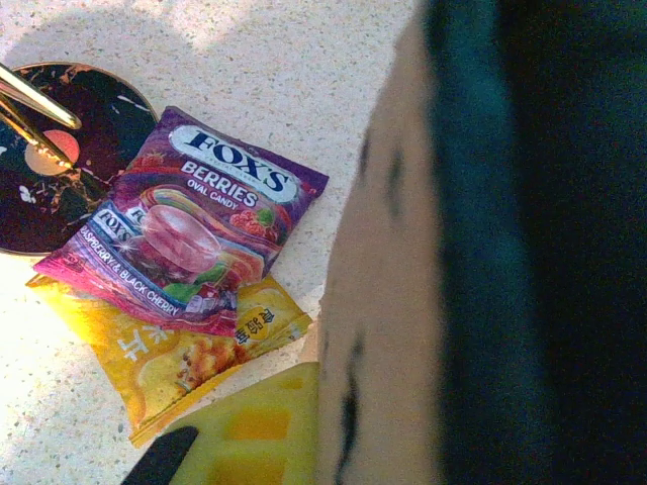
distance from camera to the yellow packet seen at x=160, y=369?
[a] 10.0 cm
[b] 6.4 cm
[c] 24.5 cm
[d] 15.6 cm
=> c
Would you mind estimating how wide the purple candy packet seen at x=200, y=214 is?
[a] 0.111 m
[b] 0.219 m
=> a
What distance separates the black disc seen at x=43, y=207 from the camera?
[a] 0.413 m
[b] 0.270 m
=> b
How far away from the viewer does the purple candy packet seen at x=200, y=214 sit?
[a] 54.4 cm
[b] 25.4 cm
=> b
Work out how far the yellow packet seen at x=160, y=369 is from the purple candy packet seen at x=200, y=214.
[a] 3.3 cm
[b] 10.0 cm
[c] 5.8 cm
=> b
